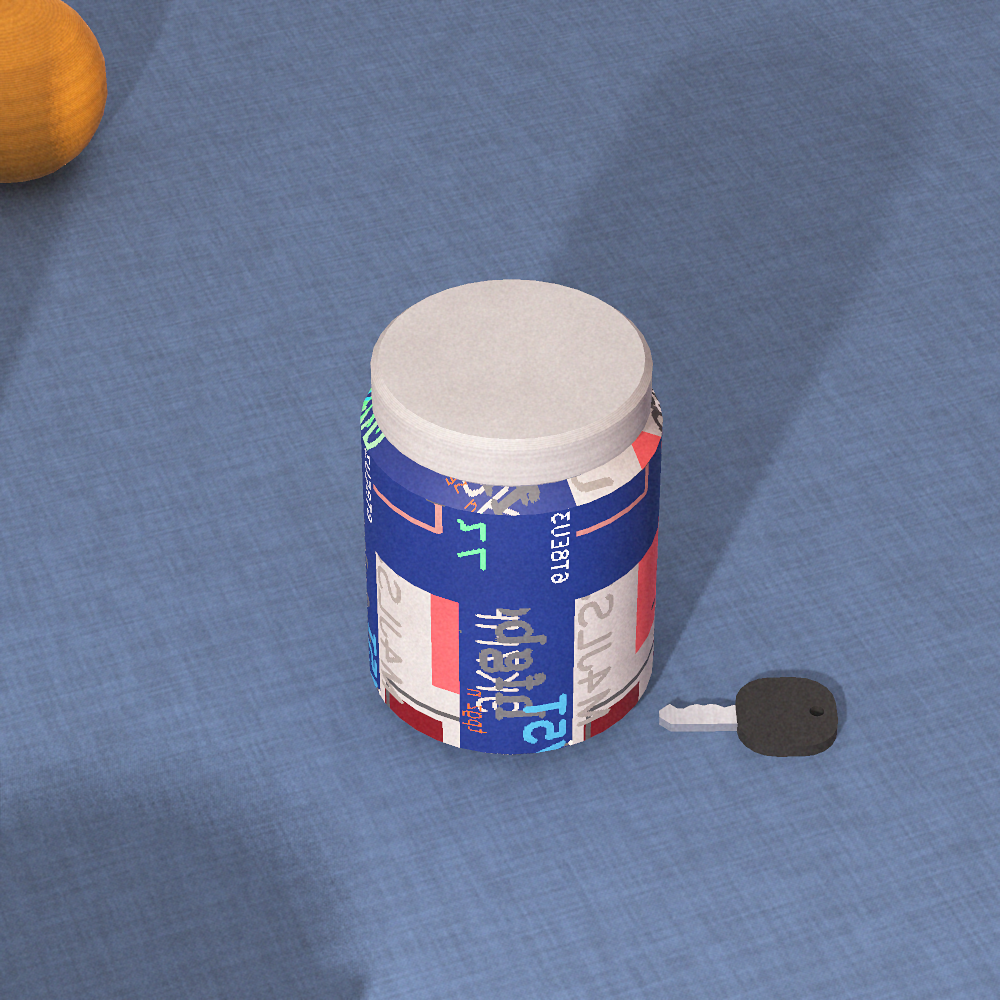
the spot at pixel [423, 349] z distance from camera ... 79.9 cm.
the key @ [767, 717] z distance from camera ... 84.5 cm.
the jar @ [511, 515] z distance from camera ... 77.9 cm.
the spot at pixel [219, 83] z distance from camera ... 110.1 cm.
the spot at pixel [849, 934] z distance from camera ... 79.0 cm.
